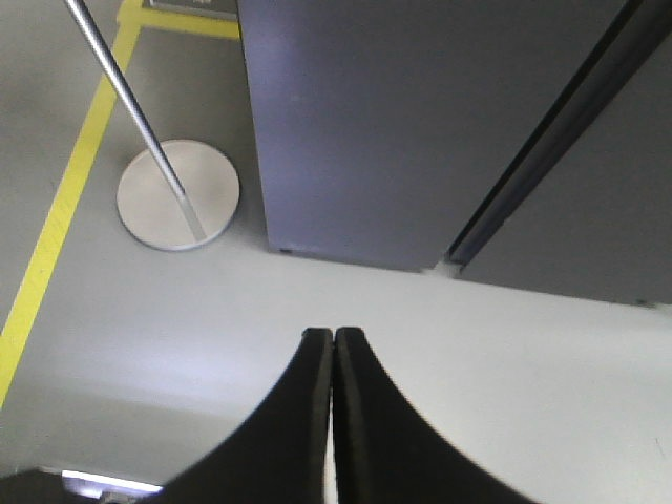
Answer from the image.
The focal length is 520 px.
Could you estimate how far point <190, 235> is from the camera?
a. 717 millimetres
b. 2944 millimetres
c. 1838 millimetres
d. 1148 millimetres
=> d.
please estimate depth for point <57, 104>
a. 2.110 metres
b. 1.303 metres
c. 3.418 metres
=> b.
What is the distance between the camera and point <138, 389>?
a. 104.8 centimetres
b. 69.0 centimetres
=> a.
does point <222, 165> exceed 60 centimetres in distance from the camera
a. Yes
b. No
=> a.
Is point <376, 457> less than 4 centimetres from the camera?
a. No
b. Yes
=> a.
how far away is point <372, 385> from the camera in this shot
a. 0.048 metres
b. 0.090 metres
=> b.
